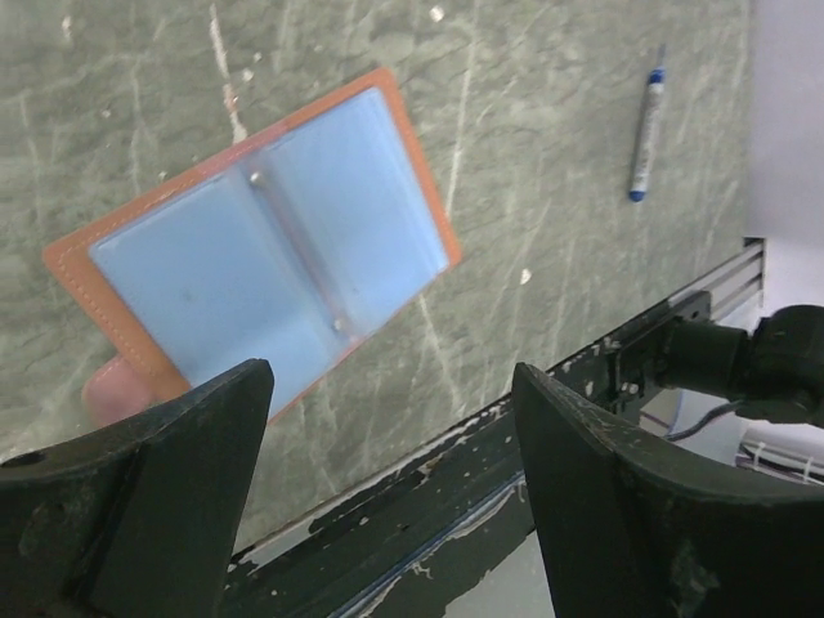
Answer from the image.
The card holder located at (276, 254): still ahead of the fingertips after they advance 4 centimeters in the direction they face?
Answer: yes
